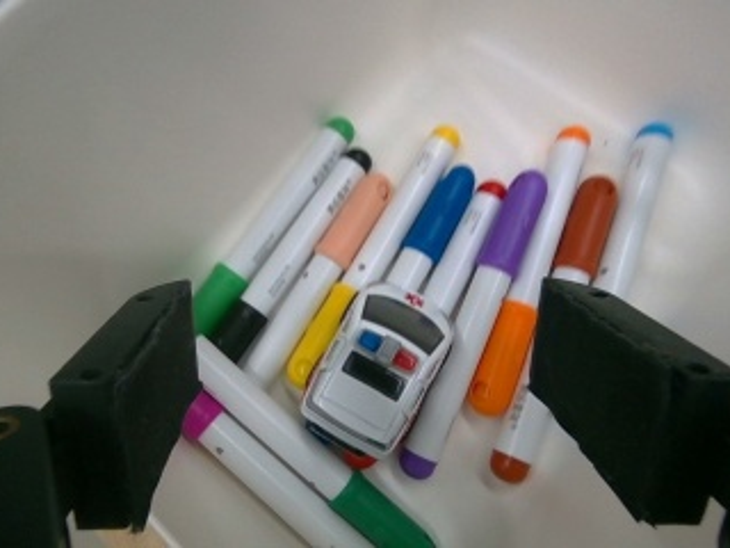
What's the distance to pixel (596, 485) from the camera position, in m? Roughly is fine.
It's 0.21 m away.
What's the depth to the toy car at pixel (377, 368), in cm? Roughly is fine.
Roughly 19 cm from the viewpoint.
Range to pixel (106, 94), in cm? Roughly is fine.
It's 13 cm away.
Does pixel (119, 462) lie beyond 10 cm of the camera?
No
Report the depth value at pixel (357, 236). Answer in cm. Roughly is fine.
The camera is 22 cm from pixel (357, 236).
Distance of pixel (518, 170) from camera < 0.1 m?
No
